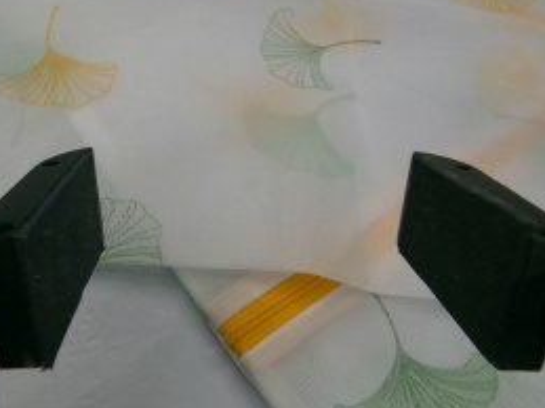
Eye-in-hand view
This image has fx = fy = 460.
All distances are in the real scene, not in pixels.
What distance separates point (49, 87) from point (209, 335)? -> approximately 0.131 m
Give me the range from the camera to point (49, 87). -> approximately 0.192 m
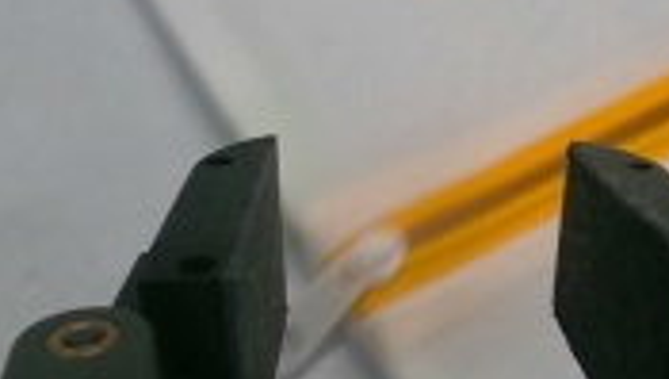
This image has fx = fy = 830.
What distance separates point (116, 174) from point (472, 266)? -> approximately 0.061 m
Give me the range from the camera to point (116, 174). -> approximately 0.137 m
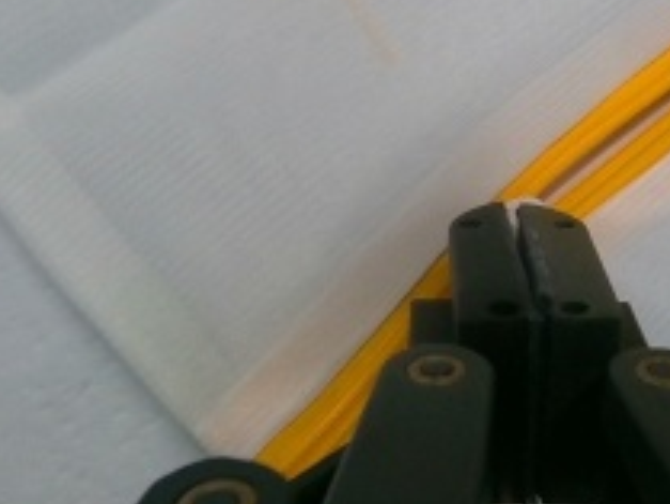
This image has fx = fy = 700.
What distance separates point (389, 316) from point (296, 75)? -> approximately 0.047 m
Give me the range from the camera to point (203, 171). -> approximately 0.123 m
